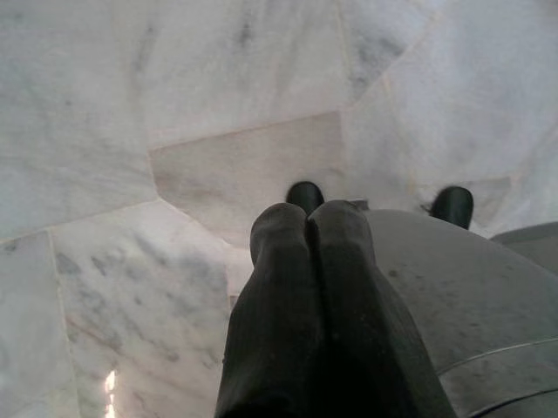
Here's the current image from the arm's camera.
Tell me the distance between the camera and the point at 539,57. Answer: It's 577mm away.
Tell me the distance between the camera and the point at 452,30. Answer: It's 571mm away.
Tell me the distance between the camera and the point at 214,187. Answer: It's 614mm away.
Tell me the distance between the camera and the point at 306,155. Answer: It's 602mm away.
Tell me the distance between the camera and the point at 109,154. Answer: It's 612mm away.
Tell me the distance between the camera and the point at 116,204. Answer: It's 623mm away.
